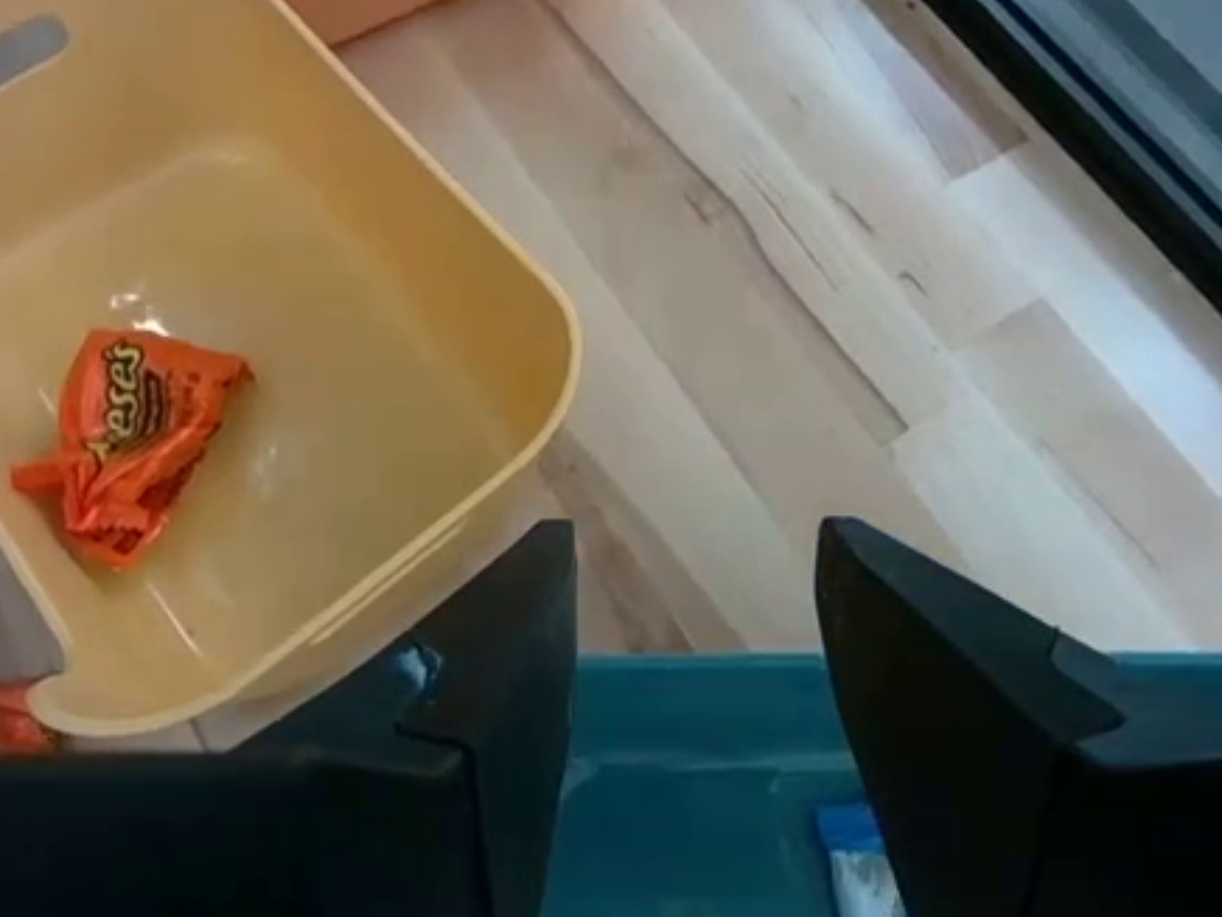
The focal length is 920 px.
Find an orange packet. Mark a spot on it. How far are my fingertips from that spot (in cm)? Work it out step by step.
Where the fingertips would meet: at (721, 568), depth ≈ 10.9 cm
Orange packet: at (144, 399), depth ≈ 26.5 cm
Ahead = object depth - fingertip depth = 26.5 - 10.9 = 15.6 cm
Right of the fingertips ≈ -15.3 cm
Down from the fingertips ≈ -2.2 cm
Distance = √(ahead² + right² + down²) = √(15.6² + (-15.3)² + (-2.2)²) = 22.0 cm
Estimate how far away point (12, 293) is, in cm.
29.6
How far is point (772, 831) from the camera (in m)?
0.25
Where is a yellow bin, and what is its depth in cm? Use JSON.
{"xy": [180, 189], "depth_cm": 31.5}
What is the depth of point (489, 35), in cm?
35.5
